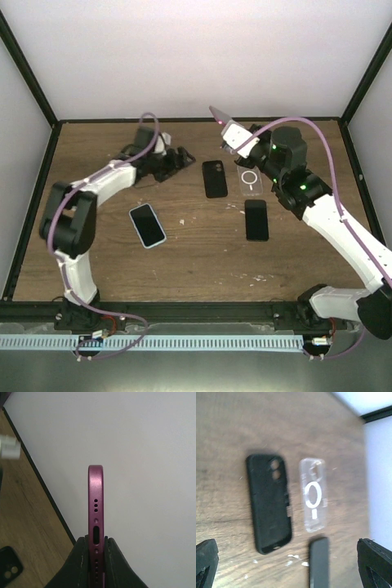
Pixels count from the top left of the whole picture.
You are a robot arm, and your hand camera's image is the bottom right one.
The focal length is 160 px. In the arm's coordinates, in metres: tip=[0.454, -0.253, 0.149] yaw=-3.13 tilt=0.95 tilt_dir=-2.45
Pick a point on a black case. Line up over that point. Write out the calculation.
Black case: at (269, 502)
Going straight down, the gripper lands at: (199, 528)
Offset right in the picture ≈ 0.103 m
Offset up in the picture ≈ 0.031 m
Picture right, in the arm's axes = (cos(yaw), sin(yaw)) = (cos(-3.13), sin(-3.13)) = (-1.000, -0.012)
Picture up, in the arm's axes = (-sin(yaw), cos(yaw)) = (0.012, -1.000)
Move = offset right * picture right + offset up * picture up = 0.103 * (-1.000, -0.012) + 0.031 * (0.012, -1.000) = (-0.103, -0.032) m
New position = tip + move = (0.454, -0.253) + (-0.103, -0.032) = (0.351, -0.285) m
Distance to move = sqrt((-0.103)^2 + (-0.032)^2) = 0.108 m
Lined up already (within 0.02 m)? 0.108 >= 0.02, so no
